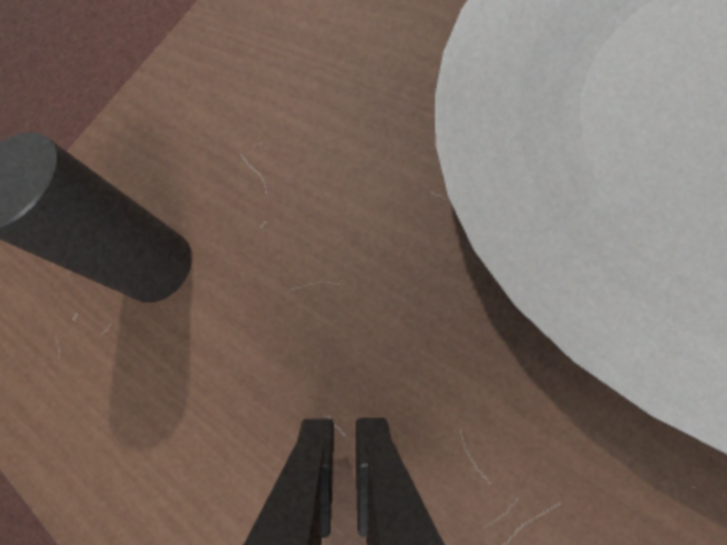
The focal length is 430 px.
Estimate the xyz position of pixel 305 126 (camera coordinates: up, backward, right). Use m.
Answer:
(0.070, -0.209, -0.028)

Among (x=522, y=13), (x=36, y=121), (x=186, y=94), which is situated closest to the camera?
(x=522, y=13)

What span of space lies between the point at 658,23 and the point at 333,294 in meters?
0.173

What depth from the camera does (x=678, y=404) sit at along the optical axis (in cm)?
11.3

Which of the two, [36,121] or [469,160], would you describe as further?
[36,121]

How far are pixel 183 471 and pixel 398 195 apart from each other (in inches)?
5.45

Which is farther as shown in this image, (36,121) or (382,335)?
(36,121)

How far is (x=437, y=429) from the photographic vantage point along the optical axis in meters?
0.143

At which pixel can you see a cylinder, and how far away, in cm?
(73, 218), 13.8 cm

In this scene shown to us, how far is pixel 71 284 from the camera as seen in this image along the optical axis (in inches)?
8.10

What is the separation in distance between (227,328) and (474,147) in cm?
12.2

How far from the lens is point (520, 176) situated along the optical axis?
15.8 cm

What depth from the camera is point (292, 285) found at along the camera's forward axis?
0.582 ft

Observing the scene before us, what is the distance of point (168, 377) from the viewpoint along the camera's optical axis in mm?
174

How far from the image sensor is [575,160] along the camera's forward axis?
16.3 centimetres

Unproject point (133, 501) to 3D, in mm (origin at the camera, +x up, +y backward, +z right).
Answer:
(-87, -158, -88)

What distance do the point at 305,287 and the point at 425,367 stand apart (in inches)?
2.33

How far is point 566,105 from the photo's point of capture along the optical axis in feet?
0.568
